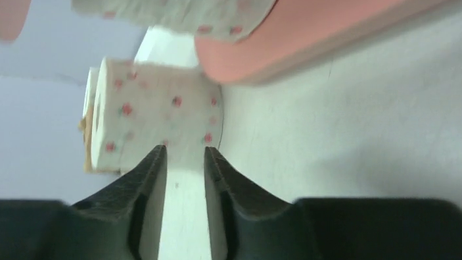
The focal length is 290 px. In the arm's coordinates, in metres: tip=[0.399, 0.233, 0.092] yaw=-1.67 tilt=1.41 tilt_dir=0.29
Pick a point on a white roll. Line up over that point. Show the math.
White roll: at (157, 101)
Where the gripper would land: (303, 158)
Error right in the image ≈ -0.098 m
Error up in the image ≈ 0.060 m
Image right, in the arm's axes = (cos(yaw), sin(yaw)) = (cos(-1.67), sin(-1.67)) = (-0.099, -0.995)
Image up, in the arm's axes = (-sin(yaw), cos(yaw)) = (0.995, -0.099)
Move = error right · image right + error up · image up = -0.098 · (-0.099, -0.995) + 0.060 · (0.995, -0.099) = (0.069, 0.092) m
New position = tip + move = (0.399, 0.233) + (0.069, 0.092) = (0.468, 0.325) m
Length of the move = √(0.069² + 0.092²) = 0.115 m
Lined up before the move (within 0.02 m)? 0.115 ≥ 0.02, so no
